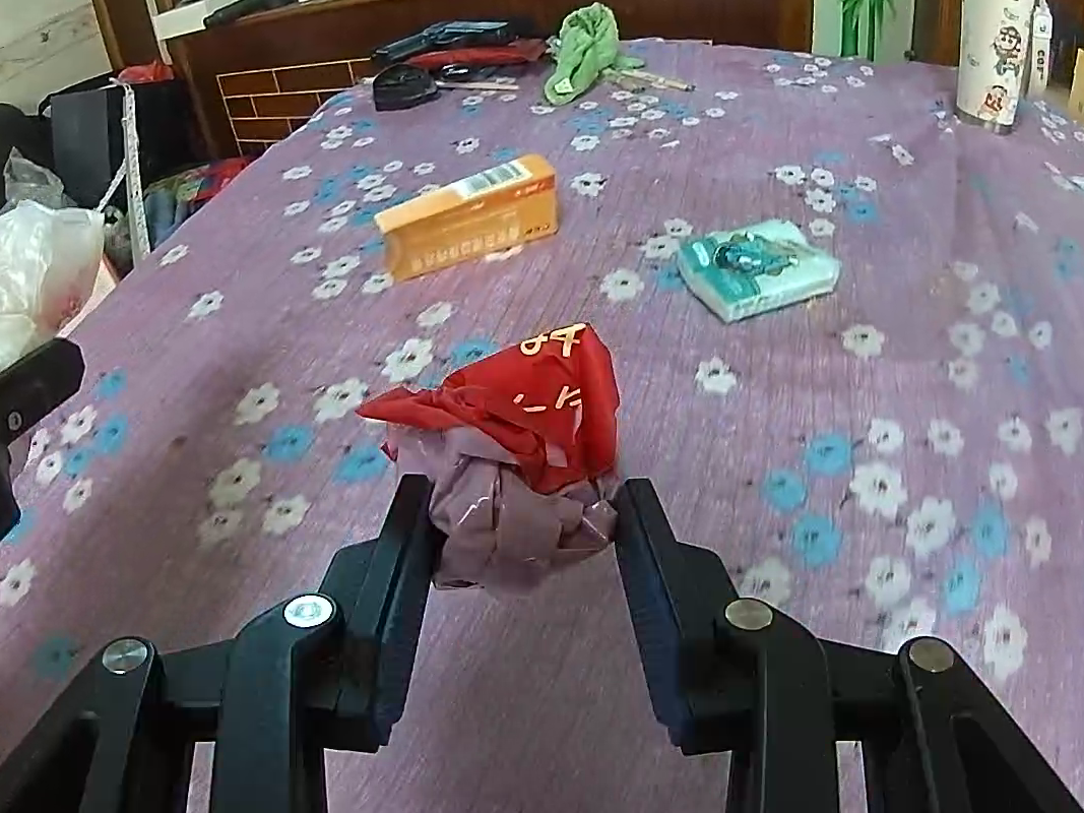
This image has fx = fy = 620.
The photo shows the orange box at pixel (501, 205), relative to the knotted white plastic bag at pixel (26, 274), on the right.
In this photo, the way the green cloth at pixel (591, 50) must go, left or right, to reach the knotted white plastic bag at pixel (26, 274) is left.
The way the orange box at pixel (501, 205) must go, vertically in the frame, to land at the green cloth at pixel (591, 50) is up.
the depth move for the orange box at pixel (501, 205) to reach the knotted white plastic bag at pixel (26, 274), relative to the camera, is closer
the on-screen vertical direction for getting the green cloth at pixel (591, 50) to the knotted white plastic bag at pixel (26, 274) is down
the depth move for the orange box at pixel (501, 205) to reach the green cloth at pixel (591, 50), relative to the camera, is farther
